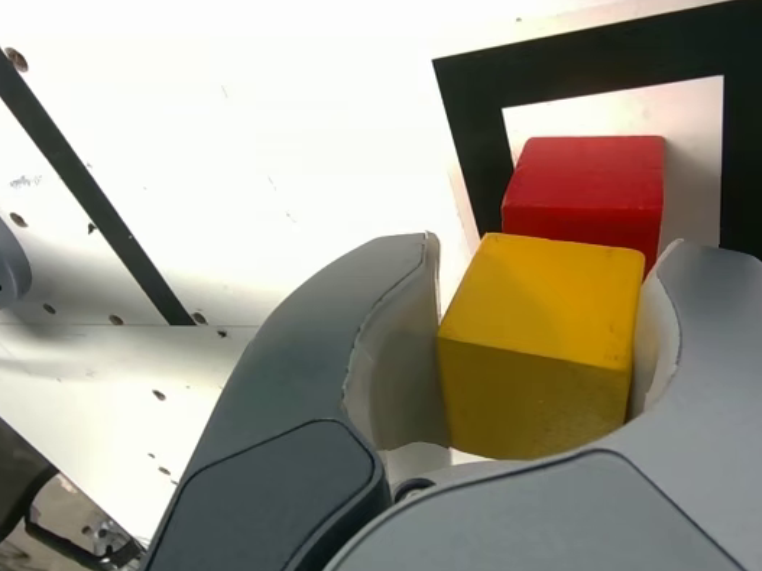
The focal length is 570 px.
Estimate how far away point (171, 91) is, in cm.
20.7
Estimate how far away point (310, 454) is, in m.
0.071
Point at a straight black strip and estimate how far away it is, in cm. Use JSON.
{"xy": [18, 94], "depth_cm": 23.0}
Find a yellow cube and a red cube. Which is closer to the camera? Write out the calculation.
Yellow cube: at (535, 334), depth ≈ 10.5 cm
Red cube: at (577, 188), depth ≈ 15.0 cm
Comparison: 10.5 < 15.0
Closer to the camera: yellow cube
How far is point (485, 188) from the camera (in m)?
0.194
